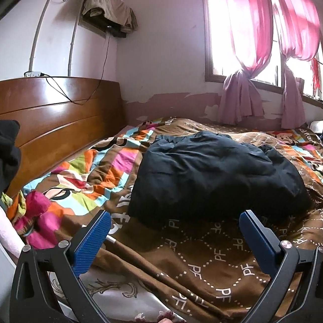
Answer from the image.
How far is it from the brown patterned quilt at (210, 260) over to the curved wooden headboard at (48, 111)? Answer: approx. 85.7 cm
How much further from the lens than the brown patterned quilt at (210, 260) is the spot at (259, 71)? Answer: approx. 82.8 cm
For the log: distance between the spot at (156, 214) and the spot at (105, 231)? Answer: approx. 20.5 cm
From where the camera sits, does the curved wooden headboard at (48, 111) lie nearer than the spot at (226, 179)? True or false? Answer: false
